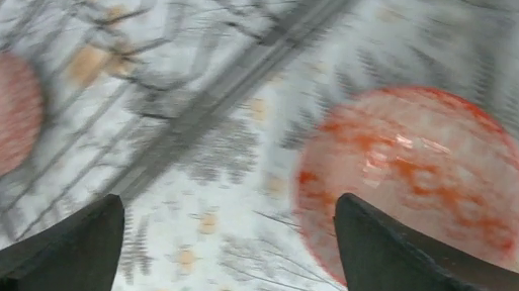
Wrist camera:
Question: Poking the patterned bowl at pixel (407,149) so it moves away from the image's vertical centre line: right or left side?
Answer: left

Question: Dragging the patterned bowl at pixel (407,149) to the right in the image: away from the centre or toward the centre?
Answer: away from the centre

